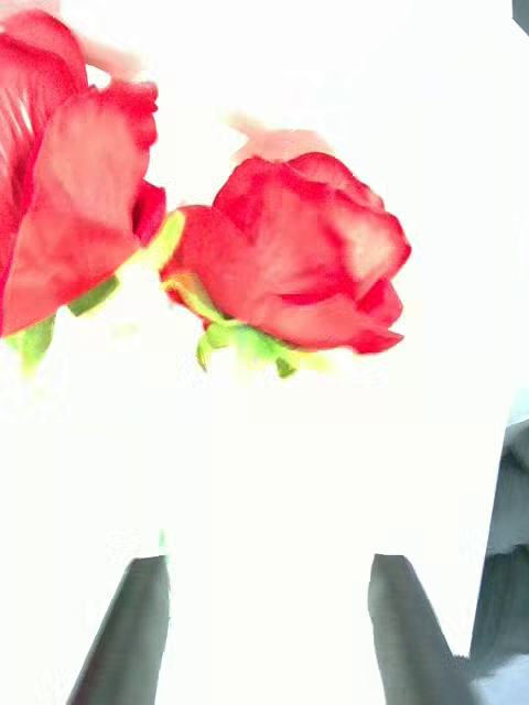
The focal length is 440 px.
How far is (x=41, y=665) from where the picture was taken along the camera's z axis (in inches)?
6.94

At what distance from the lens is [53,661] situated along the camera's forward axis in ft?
0.586

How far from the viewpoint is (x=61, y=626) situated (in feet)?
0.586

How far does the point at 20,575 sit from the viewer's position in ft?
0.550

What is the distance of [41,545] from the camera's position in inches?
6.73
